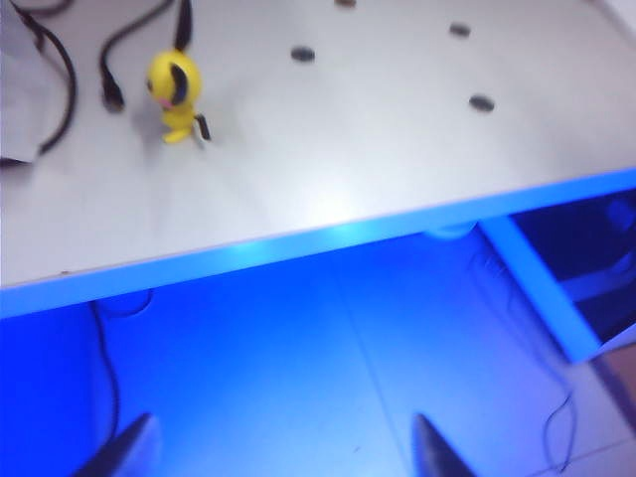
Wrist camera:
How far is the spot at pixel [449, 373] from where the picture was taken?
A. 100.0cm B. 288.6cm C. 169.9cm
A. 100.0cm
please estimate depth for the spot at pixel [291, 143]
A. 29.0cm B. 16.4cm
A. 29.0cm
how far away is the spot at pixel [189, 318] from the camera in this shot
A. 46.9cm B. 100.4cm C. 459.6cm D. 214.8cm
B. 100.4cm
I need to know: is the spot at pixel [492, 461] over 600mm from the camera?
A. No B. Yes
B. Yes
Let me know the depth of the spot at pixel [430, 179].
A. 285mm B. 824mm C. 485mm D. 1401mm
A. 285mm
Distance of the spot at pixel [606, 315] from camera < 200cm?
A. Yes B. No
A. Yes
